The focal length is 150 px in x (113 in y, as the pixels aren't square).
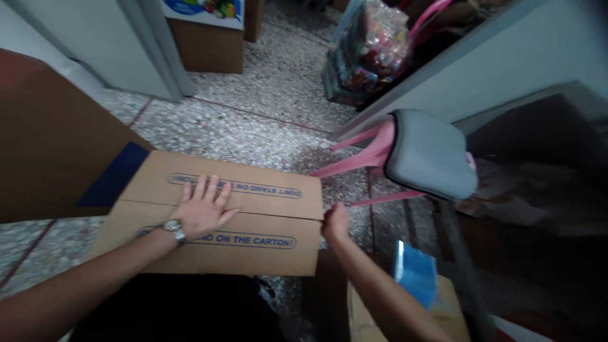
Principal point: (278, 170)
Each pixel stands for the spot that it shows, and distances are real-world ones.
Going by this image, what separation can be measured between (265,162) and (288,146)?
0.571ft

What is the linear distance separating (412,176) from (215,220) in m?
0.48

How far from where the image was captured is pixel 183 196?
0.991 ft

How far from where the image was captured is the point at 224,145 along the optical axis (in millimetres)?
705

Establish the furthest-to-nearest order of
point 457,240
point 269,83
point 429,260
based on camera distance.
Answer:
point 269,83, point 457,240, point 429,260

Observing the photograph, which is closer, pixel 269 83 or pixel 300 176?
pixel 300 176

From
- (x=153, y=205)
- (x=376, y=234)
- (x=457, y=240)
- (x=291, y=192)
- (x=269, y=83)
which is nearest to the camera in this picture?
(x=153, y=205)

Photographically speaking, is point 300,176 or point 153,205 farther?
point 300,176

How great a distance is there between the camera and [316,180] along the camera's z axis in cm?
40.6

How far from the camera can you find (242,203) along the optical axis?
13.32 inches

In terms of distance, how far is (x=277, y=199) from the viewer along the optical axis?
0.36 meters

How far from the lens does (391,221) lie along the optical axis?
813 millimetres

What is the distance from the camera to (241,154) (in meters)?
0.71

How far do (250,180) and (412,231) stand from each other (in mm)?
1031

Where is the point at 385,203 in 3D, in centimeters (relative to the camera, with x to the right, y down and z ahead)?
(60.8, 25.1, 85.0)

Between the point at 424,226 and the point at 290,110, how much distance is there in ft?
3.93

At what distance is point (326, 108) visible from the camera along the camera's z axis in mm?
989

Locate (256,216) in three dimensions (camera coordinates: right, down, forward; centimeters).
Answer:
(-5.1, 13.9, 33.6)

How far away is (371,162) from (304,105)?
709mm

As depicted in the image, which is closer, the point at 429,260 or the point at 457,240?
the point at 429,260

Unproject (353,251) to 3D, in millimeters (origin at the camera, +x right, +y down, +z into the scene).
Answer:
(148, 213, 295)

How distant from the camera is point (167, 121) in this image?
66.6 centimetres

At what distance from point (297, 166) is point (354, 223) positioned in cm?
46.8
